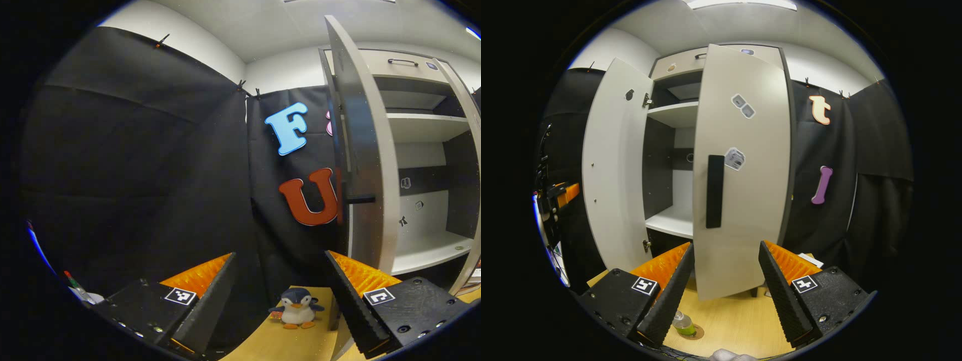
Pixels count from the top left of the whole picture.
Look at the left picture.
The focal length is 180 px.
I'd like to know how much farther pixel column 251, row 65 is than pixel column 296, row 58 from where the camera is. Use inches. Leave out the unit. 10.3
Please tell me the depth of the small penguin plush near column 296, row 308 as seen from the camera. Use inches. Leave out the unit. 18.4
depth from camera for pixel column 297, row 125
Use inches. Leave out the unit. 37.8
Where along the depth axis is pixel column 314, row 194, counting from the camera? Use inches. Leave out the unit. 36.8
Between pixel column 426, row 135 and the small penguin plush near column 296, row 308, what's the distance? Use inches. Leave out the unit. 33.1
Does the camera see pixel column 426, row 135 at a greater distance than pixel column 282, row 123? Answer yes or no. no
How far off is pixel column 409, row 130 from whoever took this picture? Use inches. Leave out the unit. 12.2
